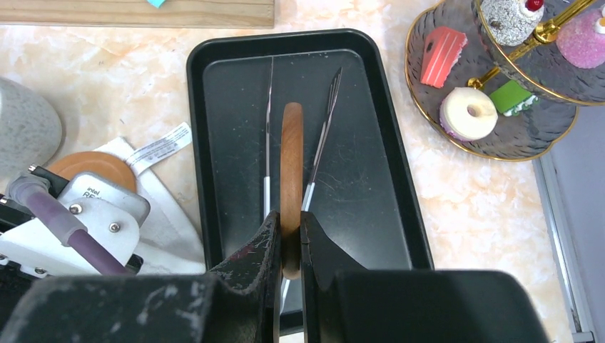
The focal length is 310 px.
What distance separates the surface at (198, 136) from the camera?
35 centimetres
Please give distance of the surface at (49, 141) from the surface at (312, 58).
31 centimetres
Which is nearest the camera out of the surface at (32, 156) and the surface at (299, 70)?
The surface at (32, 156)
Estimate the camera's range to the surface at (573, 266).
39 centimetres
